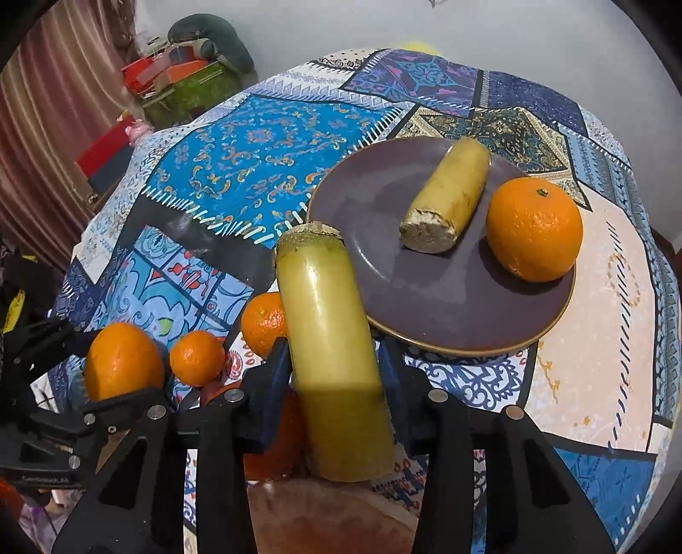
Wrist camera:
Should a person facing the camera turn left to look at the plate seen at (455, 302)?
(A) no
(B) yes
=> B
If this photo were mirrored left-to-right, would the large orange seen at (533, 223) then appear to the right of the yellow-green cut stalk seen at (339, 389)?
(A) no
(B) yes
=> A
